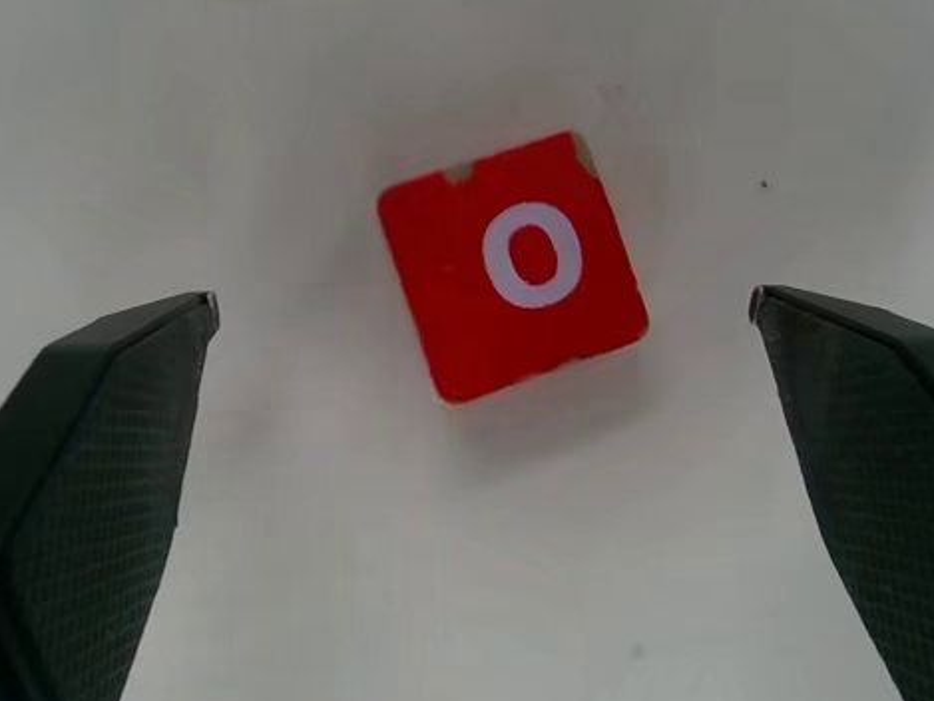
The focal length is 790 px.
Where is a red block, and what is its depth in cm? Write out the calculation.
Location: (512, 261)
Edge pixels: (409, 301), (618, 231)
Span in pixels = √((618 - 409)² + (301 - 231)²) = 220 px
Physical span ≈ 3.2 cm
Depth = focal length · physical span / span in pixels = 790 · 3.2 / 220 = 11.5 cm
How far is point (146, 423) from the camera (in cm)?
8.0
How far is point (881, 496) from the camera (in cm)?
7.5
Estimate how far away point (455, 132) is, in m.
0.118
